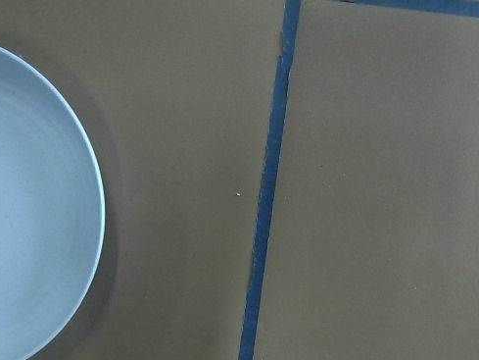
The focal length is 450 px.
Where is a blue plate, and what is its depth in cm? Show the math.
Pixel: (14, 207)
Edge pixels: (30, 66), (30, 357)
Apparent size = 357 − 66 = 291 px
Physical size ≈ 18.8 cm
Depth = focal length × physical size ÷ apparent size = 450 × 18.8 ÷ 291 = 29.1 cm
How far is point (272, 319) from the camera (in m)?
0.32
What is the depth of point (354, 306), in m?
0.31
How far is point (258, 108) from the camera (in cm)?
30.8
